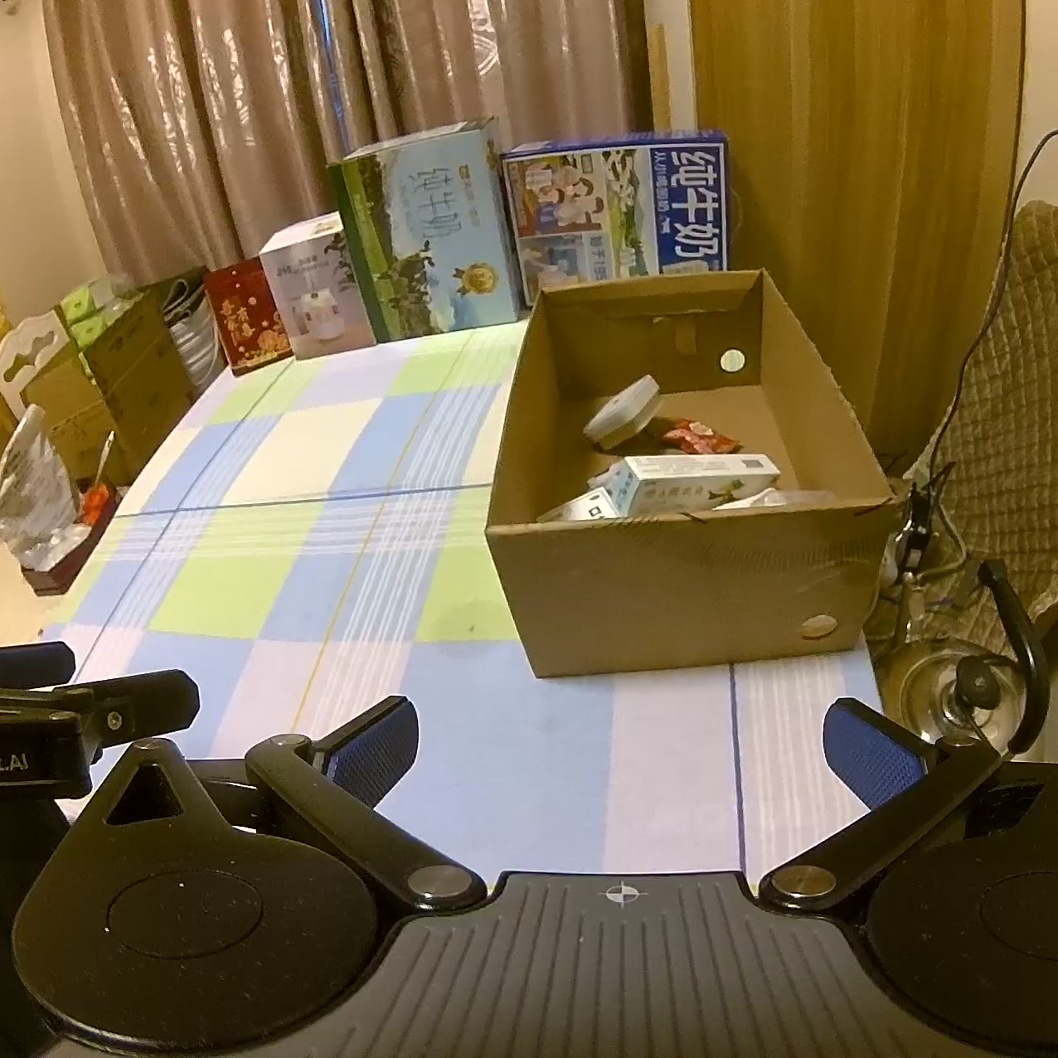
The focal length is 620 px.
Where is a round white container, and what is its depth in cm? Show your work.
Location: (623, 412)
Edge pixels: (587, 440), (660, 392)
Apparent size = √((660 - 587)² + (440 - 392)²) = 87 px
Physical size ≈ 7.6 cm
Distance from the camera = focal length × physical size / apparent size = 620 × 7.6 / 87 = 54.2 cm
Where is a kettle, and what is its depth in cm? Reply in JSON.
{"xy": [963, 686], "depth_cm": 46.2}
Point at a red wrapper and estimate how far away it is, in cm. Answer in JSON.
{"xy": [698, 437], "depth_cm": 53.1}
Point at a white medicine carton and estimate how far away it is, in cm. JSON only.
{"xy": [690, 480], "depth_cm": 41.9}
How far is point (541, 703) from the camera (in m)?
0.378
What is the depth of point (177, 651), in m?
0.428
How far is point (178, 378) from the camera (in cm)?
131.1
